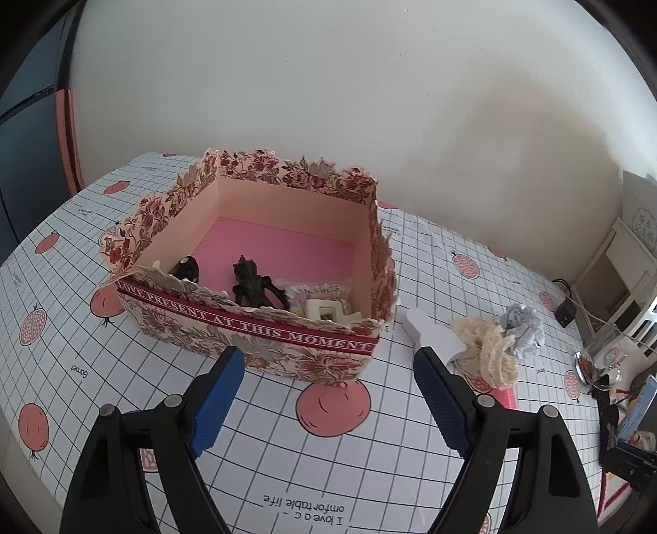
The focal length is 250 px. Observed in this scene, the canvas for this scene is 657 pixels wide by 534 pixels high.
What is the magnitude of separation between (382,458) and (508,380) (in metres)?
0.168

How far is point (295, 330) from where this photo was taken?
0.163 meters

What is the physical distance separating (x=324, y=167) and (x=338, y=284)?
0.154m

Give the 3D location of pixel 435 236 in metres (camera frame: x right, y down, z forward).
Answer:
(0.216, -0.091, 0.466)

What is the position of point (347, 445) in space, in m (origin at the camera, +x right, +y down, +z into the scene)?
(0.018, 0.145, 0.191)

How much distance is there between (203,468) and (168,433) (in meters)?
0.157

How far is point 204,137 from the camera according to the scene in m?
0.561

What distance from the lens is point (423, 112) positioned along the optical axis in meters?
0.408

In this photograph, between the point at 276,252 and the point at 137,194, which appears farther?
the point at 137,194

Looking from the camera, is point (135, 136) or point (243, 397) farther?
point (135, 136)

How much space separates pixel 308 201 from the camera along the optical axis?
343 mm

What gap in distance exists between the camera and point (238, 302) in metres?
0.249

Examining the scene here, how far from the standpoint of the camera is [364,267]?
0.901 feet

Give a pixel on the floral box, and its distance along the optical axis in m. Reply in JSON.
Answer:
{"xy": [262, 329], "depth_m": 0.166}

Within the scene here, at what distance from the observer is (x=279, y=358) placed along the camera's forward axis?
0.191 metres

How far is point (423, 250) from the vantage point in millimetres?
421

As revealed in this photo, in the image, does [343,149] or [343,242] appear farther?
[343,149]

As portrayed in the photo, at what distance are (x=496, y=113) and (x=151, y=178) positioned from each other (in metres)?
0.772
